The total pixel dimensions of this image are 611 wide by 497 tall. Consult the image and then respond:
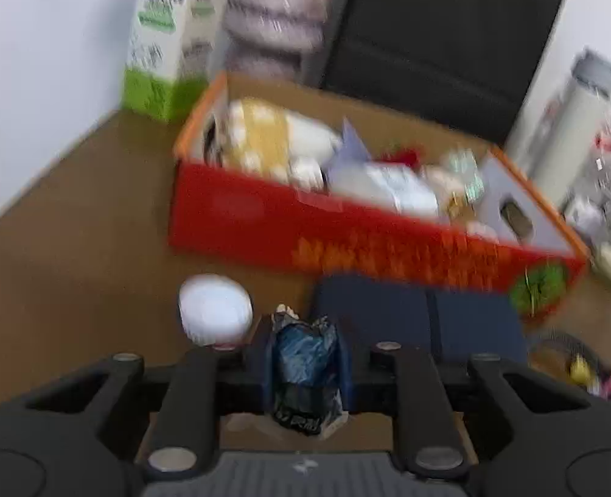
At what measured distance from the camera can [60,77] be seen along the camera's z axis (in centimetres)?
64.0

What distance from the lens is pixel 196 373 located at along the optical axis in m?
0.090

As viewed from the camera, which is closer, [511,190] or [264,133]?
[264,133]

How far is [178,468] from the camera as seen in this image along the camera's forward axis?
0.193 feet

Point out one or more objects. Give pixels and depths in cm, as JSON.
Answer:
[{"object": "milk carton", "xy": [179, 14], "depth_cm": 40.3}, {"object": "black paper bag", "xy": [441, 21], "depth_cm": 48.4}, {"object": "crumpled blue packet", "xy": [304, 356], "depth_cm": 12.5}, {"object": "red cardboard box", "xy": [344, 234], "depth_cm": 29.5}]

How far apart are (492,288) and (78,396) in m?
0.310

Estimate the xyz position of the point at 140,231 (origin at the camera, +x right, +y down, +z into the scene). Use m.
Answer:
(-0.119, -0.011, 0.315)

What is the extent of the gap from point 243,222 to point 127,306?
9.1 centimetres

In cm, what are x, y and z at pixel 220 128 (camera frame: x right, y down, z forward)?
(-8.0, -11.2, 41.1)

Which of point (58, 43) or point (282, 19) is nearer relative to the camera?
point (282, 19)

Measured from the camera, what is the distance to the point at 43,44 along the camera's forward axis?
1.992 feet

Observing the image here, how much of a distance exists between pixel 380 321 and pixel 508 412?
18.7 centimetres

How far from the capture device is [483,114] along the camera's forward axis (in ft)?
1.772

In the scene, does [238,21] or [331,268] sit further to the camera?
[238,21]

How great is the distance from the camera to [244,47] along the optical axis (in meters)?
0.515

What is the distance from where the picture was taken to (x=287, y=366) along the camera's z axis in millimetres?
124

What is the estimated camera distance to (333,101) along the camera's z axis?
467 mm

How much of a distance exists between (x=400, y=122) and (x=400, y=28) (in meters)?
0.124
